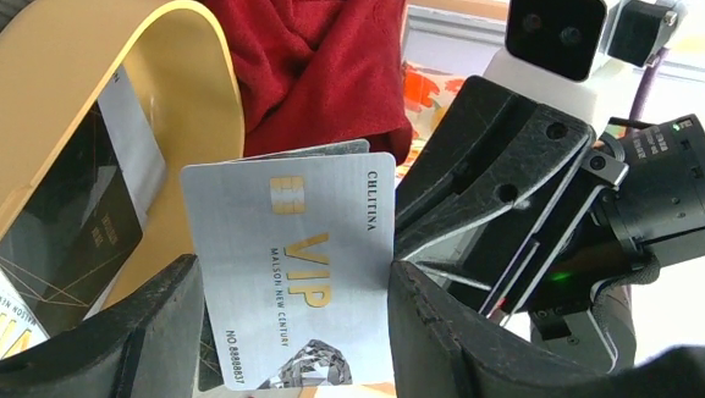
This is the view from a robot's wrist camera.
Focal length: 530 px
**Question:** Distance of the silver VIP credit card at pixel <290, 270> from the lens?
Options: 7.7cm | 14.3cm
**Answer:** 14.3cm

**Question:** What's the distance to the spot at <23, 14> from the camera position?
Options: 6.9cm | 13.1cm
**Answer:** 13.1cm

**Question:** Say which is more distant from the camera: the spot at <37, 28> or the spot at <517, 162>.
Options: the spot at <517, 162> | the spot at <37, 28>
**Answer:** the spot at <517, 162>

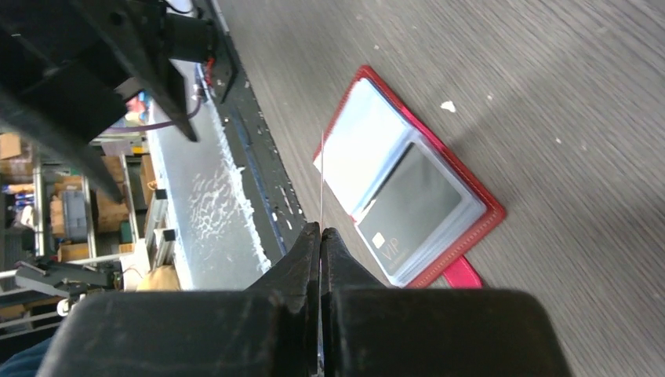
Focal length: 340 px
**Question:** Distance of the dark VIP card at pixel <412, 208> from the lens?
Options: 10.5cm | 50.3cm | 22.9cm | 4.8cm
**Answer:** 22.9cm

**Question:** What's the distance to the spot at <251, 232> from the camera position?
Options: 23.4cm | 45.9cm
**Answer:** 45.9cm

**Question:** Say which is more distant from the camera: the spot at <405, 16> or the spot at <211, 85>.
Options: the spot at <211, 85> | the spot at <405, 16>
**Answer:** the spot at <211, 85>

